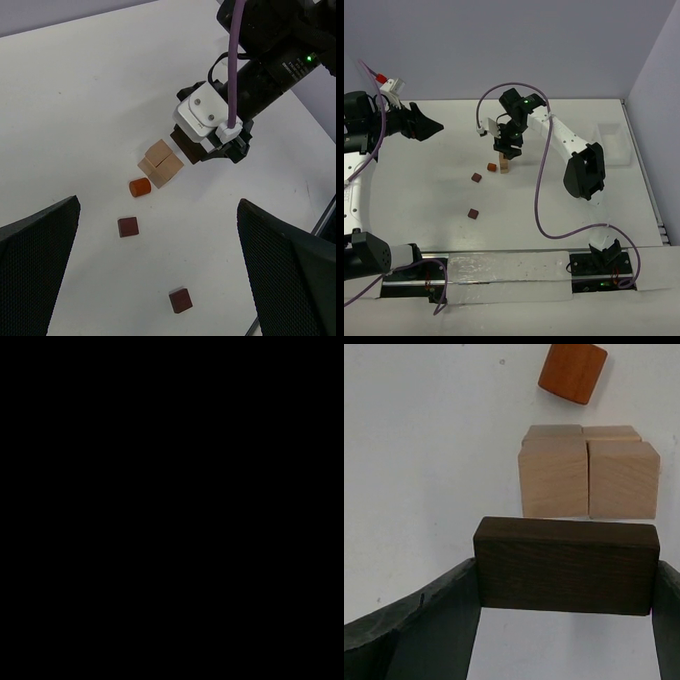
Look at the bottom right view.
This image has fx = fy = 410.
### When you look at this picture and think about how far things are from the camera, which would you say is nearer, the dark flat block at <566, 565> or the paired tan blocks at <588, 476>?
The dark flat block.

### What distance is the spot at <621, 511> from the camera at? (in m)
~0.177 m.

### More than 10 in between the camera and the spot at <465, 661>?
No.

